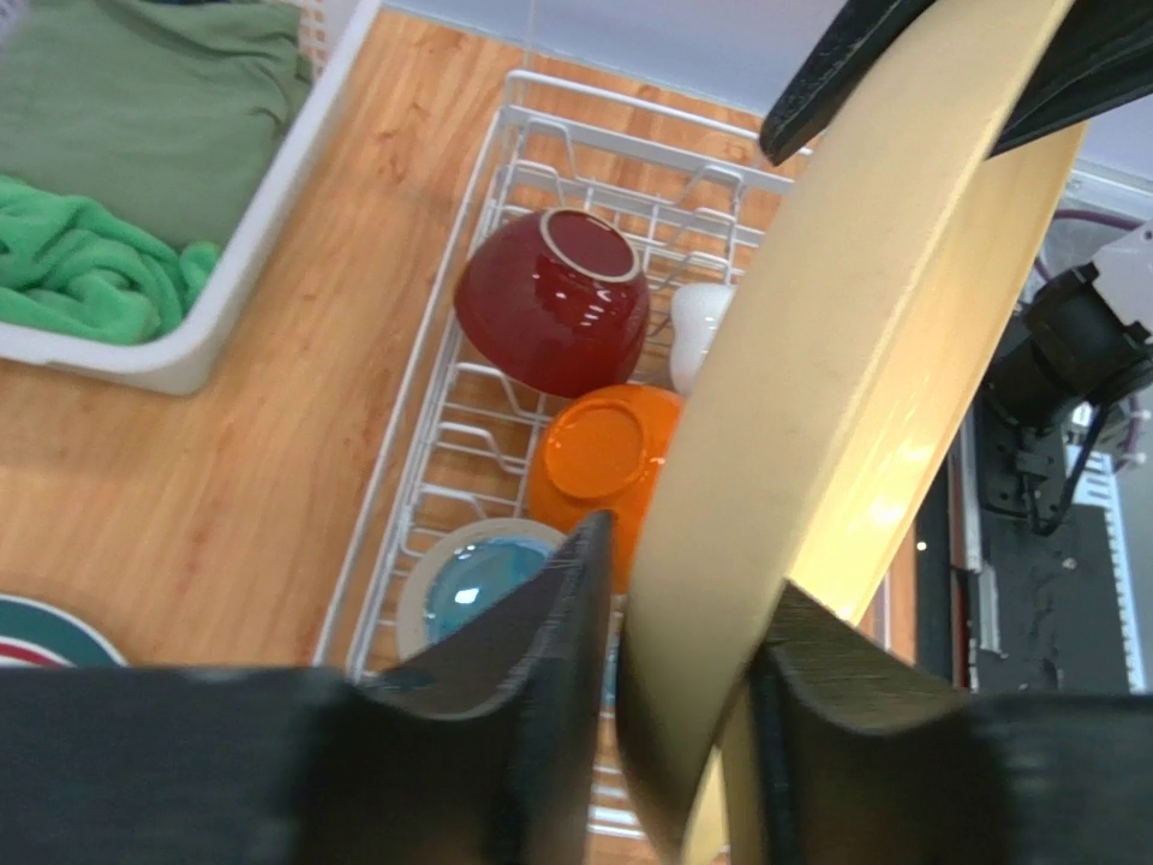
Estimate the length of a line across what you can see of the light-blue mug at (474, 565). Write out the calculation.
Actual size ≈ 6.6 cm
Edges: (396, 623), (534, 522)
Size in the image = √((534 - 396)² + (623 - 522)²) = 171 px
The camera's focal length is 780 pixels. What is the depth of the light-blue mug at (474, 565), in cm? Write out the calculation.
Distance = focal length × actual size / size in the image = 780 × 6.6 / 171 = 30.1 cm
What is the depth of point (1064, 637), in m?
0.530
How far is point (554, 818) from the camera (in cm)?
8.2
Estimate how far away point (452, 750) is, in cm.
4.5
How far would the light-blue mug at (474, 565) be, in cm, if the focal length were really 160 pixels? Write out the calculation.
Distance = focal length × actual size / size in the image = 160 × 6.6 / 171 = 6.2 cm
